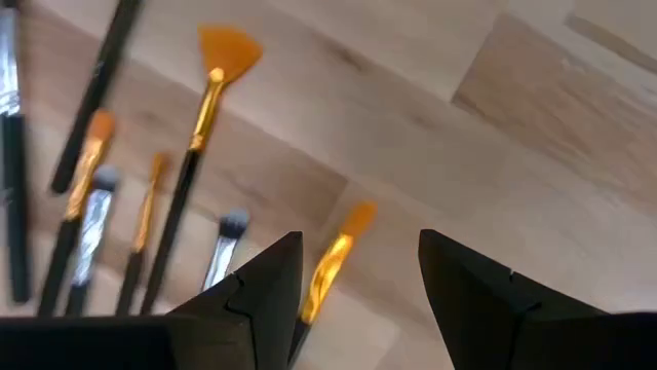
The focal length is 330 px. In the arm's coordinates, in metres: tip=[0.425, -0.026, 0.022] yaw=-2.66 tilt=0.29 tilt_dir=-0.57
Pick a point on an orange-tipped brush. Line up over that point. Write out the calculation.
Orange-tipped brush: at (331, 261)
Where the gripper would land: (370, 225)
Error right in the image ≈ -0.015 m
Error up in the image ≈ -0.015 m
Image right, in the arm's axes = (cos(yaw), sin(yaw)) = (cos(-2.66), sin(-2.66)) = (-0.886, -0.463)
Image up, in the arm's axes = (-sin(yaw), cos(yaw)) = (0.463, -0.886)
Move = error right · image right + error up · image up = -0.015 · (-0.886, -0.463) + (-0.015) · (0.463, -0.886) = (0.006, 0.020) m
Goal = tip + move = (0.425, -0.026) + (0.006, 0.020) = (0.431, -0.006) m
Length of the move = √(0.006² + 0.020²) = 0.021 m
Lined up before moving (within 0.02 m)? 0.021 ≥ 0.02, so no
